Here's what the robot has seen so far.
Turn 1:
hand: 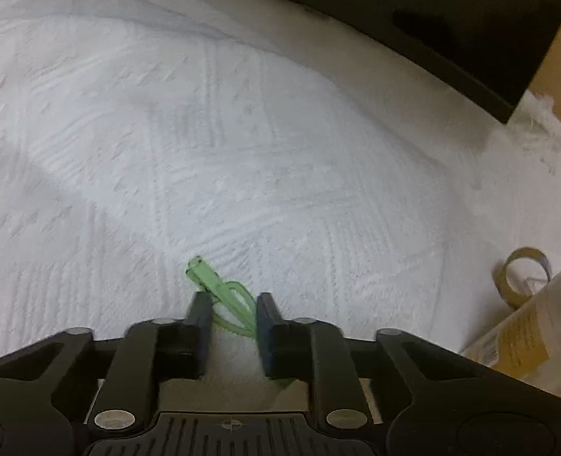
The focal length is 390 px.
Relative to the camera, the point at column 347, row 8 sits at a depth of 29.3 cm.
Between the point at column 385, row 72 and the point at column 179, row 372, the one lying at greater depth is the point at column 385, row 72.
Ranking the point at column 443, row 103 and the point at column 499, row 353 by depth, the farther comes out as the point at column 443, row 103.
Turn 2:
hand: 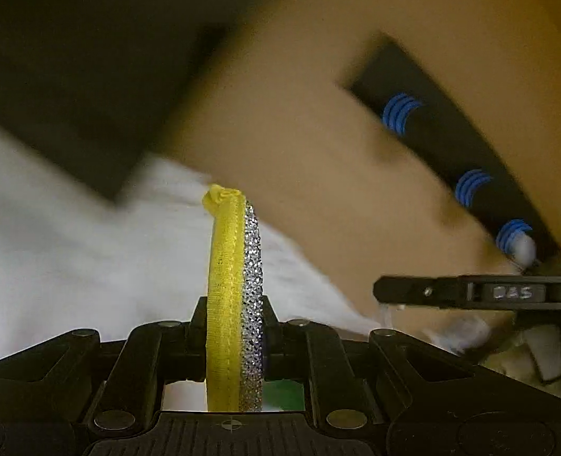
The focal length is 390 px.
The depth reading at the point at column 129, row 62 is 30.1 cm.
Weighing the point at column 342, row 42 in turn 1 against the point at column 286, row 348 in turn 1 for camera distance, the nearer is the point at column 286, row 348 in turn 1.
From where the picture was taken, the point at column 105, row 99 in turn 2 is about 30.7 cm away.
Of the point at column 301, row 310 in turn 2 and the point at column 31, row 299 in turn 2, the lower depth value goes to the point at column 31, row 299 in turn 2.
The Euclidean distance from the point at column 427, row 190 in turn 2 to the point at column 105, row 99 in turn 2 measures 39.2 cm.
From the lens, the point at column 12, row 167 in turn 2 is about 32.3 cm away.
